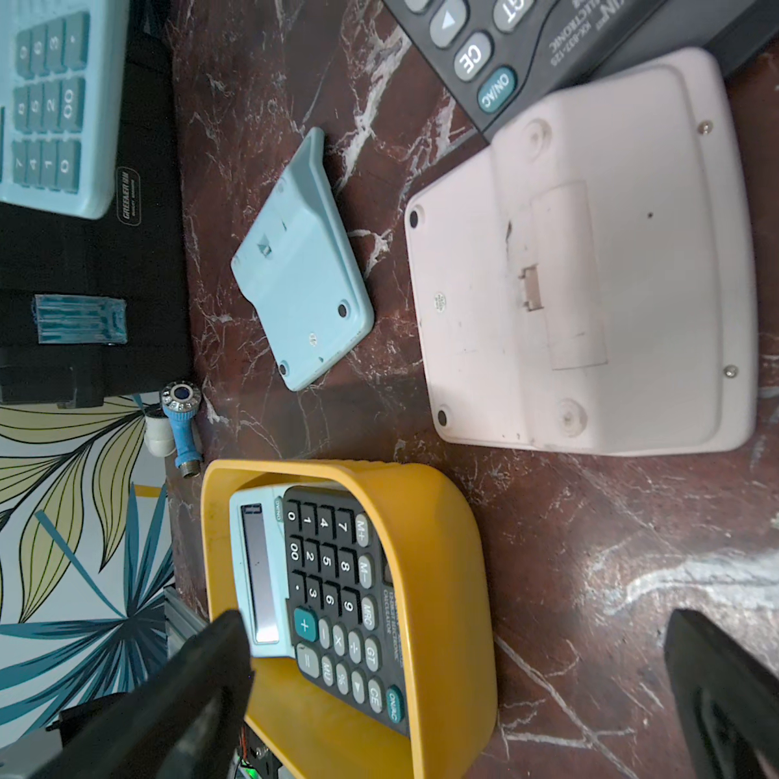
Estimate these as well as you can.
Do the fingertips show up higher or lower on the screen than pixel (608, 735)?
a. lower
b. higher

b.

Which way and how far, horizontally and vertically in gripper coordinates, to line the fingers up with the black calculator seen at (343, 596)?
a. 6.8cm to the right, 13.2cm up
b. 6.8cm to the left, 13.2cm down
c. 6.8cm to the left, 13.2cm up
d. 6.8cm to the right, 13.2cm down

b.

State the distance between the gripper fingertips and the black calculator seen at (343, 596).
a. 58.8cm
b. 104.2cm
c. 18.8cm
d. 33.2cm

c.

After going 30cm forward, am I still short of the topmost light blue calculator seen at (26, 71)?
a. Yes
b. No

b.

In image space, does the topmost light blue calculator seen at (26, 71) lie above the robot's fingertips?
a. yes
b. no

a.

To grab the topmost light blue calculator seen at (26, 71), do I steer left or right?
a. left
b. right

a.

